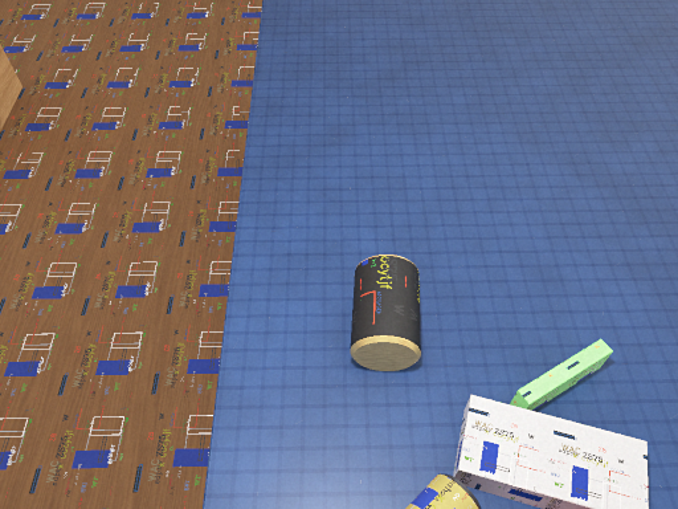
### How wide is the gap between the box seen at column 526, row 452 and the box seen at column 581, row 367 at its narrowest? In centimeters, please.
About 0.5 cm.

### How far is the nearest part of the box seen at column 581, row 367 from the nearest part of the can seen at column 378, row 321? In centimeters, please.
About 10.2 cm.

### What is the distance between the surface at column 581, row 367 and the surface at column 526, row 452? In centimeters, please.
About 11.3 cm.

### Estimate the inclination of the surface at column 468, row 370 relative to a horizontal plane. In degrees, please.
About 0°.

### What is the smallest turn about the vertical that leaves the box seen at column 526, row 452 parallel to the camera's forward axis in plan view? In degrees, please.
About 73°.

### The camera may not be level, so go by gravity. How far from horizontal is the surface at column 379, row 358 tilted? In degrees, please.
About 90°.

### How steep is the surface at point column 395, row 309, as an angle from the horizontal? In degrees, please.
About 12°.

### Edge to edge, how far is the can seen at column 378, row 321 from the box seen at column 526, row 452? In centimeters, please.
About 6.4 cm.

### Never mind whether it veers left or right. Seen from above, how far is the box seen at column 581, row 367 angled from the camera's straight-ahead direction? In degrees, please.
About 60°.

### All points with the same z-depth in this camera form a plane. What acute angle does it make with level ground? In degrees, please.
About 37°.

